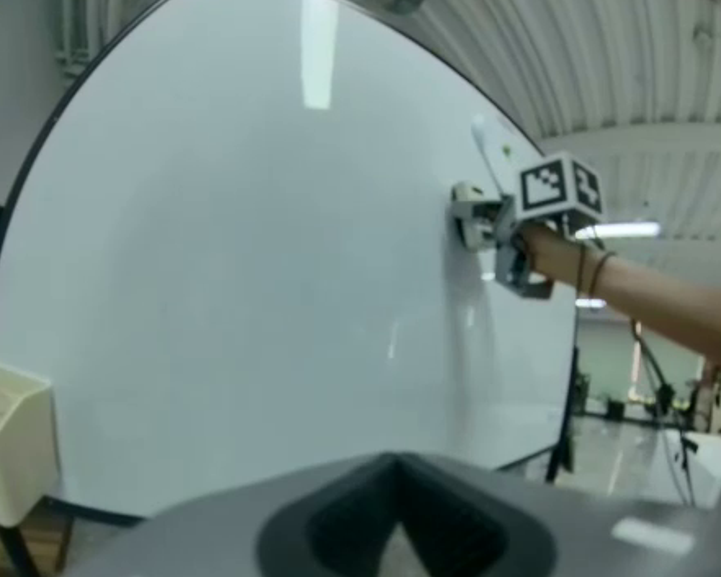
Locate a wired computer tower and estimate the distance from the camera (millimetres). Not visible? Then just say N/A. N/A
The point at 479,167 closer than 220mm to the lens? no
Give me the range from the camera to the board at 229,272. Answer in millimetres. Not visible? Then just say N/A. 255mm.
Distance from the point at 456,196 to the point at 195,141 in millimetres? My estimate is 364mm.
